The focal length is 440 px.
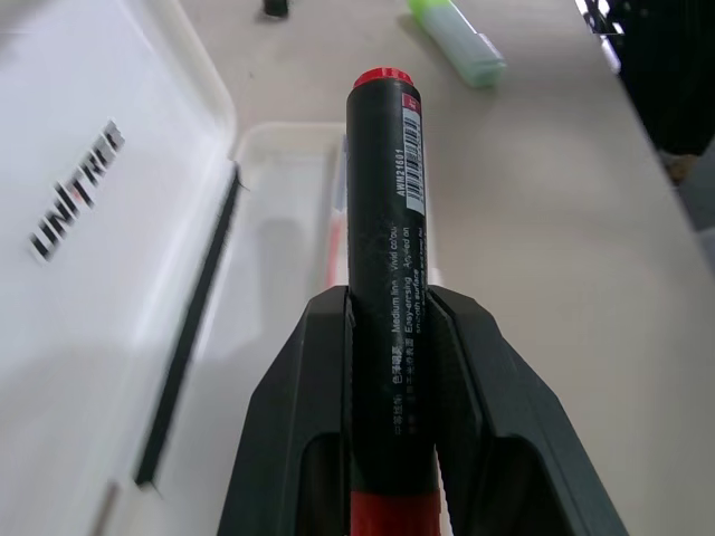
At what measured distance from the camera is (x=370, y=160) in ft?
0.331

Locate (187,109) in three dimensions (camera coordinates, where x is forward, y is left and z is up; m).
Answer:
(0.178, 0.068, 0.065)

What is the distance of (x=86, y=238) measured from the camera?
0.123 metres

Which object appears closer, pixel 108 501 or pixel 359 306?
pixel 359 306

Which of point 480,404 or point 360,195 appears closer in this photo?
point 480,404

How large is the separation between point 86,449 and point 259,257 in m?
0.086

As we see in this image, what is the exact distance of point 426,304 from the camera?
0.090 m

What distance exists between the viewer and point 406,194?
9.8 cm

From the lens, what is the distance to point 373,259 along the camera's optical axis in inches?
3.58

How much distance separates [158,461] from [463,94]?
0.245 m

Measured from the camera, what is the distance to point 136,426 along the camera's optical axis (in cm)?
12.9

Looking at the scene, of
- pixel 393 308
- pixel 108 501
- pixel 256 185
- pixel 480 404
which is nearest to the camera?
pixel 480 404

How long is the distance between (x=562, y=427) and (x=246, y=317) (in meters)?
0.117

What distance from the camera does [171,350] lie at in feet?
0.474

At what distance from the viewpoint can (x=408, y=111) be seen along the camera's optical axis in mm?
106

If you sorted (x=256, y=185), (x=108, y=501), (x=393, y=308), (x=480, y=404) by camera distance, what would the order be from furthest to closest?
(x=256, y=185) > (x=108, y=501) > (x=393, y=308) > (x=480, y=404)

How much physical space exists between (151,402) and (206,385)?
17 millimetres

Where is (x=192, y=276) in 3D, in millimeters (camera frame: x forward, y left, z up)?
(159, 58, -2)

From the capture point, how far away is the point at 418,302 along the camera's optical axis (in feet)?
0.287

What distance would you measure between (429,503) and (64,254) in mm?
108

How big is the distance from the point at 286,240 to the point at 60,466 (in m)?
0.104

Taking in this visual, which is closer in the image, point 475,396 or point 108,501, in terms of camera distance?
point 475,396

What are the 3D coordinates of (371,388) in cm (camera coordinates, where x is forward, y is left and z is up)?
(8.2, -0.3, -2.2)
